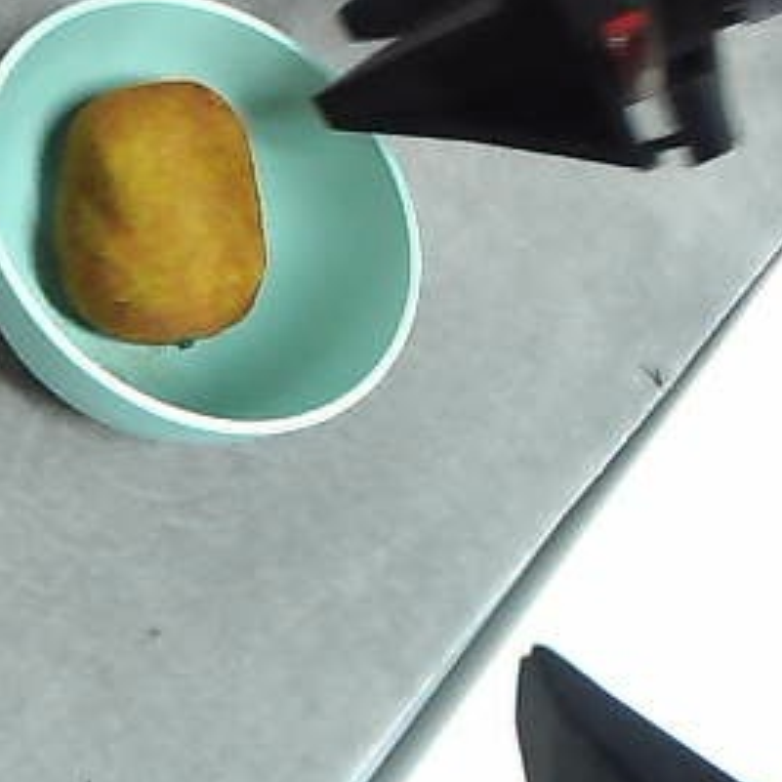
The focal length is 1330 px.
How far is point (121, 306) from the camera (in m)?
0.33
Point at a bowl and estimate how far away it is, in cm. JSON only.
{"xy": [344, 323], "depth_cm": 35.5}
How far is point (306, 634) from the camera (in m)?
0.36
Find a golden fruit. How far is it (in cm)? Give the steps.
Position in the image: (159, 212)
Opposite edges: (139, 82), (171, 344)
Span in the image = √((171 - 139)² + (344 - 82)²) = 264 px
Real span ≈ 6.8 cm
Depth = focal length · real span / span in the image = 1330 · 6.8 / 264 = 34.3 cm
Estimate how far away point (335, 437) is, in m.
0.38
